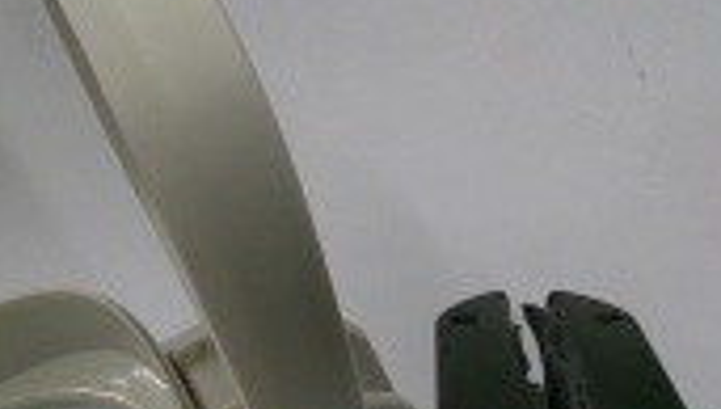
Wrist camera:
Measured from the camera, the surface at (596, 364) is 8.8 centimeters away.
Measured from the camera, the raised lid at (170, 153) is 10.4 centimeters away.
Measured from the camera, the surface at (356, 78) is 35.8 centimeters away.
Measured from the camera, the surface at (31, 360) is 17.2 centimeters away.
Measured from the camera, the surface at (478, 6) is 37.5 centimeters away.
Measured from the camera, the surface at (221, 238) is 10.6 centimeters away.
Looking through the camera, the surface at (234, 288) is about 10.8 centimeters away.
The z-distance from the camera to the surface at (697, 288) is 26.5 centimeters.
